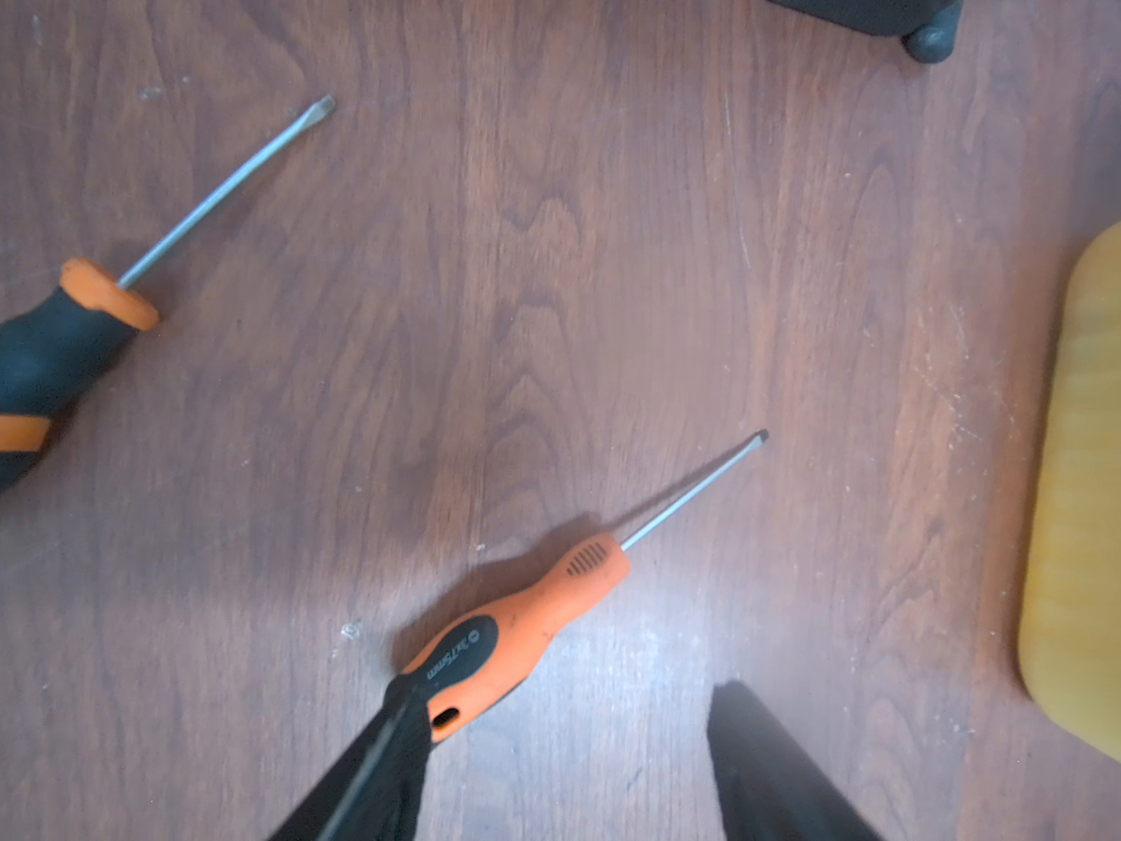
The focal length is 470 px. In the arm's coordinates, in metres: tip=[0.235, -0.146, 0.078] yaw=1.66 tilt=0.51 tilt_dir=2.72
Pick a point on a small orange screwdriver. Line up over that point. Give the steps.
Small orange screwdriver: at (516, 627)
Where the gripper would land: (530, 606)
Error right in the image ≈ -0.005 m
Error up in the image ≈ -0.005 m
Image right, in the arm's axes = (cos(yaw), sin(yaw)) = (cos(1.66), sin(1.66)) = (-0.089, 0.996)
Image up, in the arm's axes = (-sin(yaw), cos(yaw)) = (-0.996, -0.089)
Move = error right × image right + error up × image up = -0.005 × (-0.089, 0.996) + (-0.005) × (-0.996, -0.089) = (0.005, -0.005) m
New position = tip + move = (0.235, -0.146) + (0.005, -0.005) = (0.240, -0.151) m
Distance to move = √(0.005² + (-0.005)²) = 0.007 m
Already lined up (within 0.02 m)? 0.007 < 0.02, so yes
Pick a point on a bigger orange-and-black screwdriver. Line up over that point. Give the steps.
Bigger orange-and-black screwdriver: at (22, 363)
Where the gripper would land: (530, 606)
Error right in the image ≈ -0.121 m
Error up in the image ≈ 0.066 m
Image right, in the arm's axes = (cos(yaw), sin(yaw)) = (cos(1.66), sin(1.66)) = (-0.089, 0.996)
Image up, in the arm's axes = (-sin(yaw), cos(yaw)) = (-0.996, -0.089)
Move = error right × image right + error up × image up = -0.121 × (-0.089, 0.996) + 0.066 × (-0.996, -0.089) = (-0.055, -0.126) m
New position = tip + move = (0.235, -0.146) + (-0.055, -0.126) = (0.180, -0.272) m
Distance to move = √((-0.055)² + (-0.126)²) = 0.137 m
Already lined up (within 0.02 m)? 0.137 ≥ 0.02, so no
